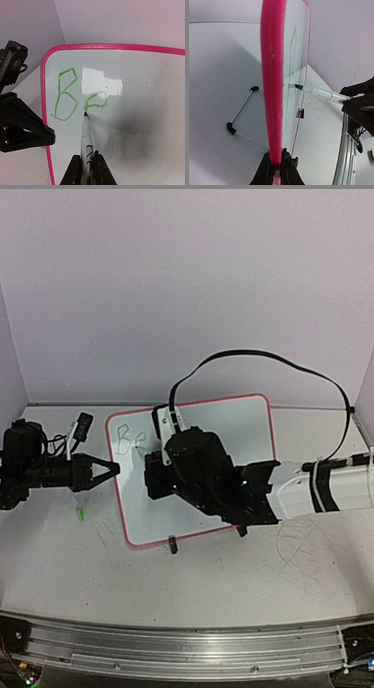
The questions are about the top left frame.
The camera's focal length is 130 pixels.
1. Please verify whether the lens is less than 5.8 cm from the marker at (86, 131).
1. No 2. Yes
1. No
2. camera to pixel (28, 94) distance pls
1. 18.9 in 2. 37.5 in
1. 18.9 in
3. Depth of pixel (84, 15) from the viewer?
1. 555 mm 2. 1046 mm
1. 555 mm
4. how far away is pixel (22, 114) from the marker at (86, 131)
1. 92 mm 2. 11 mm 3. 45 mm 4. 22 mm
1. 92 mm
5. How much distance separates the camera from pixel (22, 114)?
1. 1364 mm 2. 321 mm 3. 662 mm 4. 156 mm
4. 156 mm
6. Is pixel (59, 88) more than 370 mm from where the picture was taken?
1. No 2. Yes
1. No
